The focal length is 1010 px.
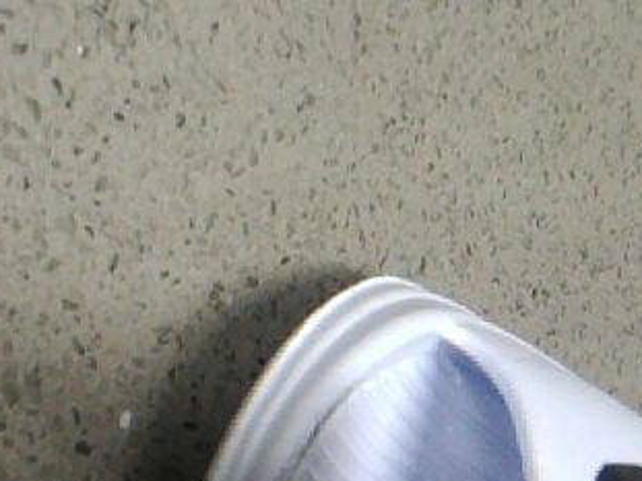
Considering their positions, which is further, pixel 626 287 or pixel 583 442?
pixel 626 287

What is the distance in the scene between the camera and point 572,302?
25.7 cm

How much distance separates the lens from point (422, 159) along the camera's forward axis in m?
0.219

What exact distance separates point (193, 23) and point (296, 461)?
7.9 centimetres

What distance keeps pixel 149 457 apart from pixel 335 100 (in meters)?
0.081

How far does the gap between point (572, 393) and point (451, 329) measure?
25 millimetres

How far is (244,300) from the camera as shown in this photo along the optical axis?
177 millimetres

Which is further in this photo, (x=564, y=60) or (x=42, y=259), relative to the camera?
(x=564, y=60)

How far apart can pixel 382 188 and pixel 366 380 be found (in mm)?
57

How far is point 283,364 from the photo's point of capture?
15.0 centimetres

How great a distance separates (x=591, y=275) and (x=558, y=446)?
0.336ft

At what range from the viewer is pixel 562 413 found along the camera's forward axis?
0.177 meters

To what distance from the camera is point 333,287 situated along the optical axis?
7.65 inches

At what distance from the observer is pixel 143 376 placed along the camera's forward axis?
0.160 metres

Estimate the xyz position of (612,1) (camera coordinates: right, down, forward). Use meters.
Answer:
(0.081, -0.067, 0.291)

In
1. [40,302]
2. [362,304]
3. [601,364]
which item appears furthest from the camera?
[601,364]

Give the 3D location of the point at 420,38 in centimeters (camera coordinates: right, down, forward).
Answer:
(2.2, -4.4, 22.4)

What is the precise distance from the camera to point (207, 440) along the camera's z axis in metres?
0.168

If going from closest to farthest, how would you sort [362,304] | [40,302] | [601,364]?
[40,302], [362,304], [601,364]

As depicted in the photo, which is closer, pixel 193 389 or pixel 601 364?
pixel 193 389

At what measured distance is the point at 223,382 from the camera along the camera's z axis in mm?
172

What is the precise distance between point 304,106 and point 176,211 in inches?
1.55

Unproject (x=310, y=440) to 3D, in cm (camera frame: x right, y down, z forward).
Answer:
(-0.2, 2.9, 14.6)
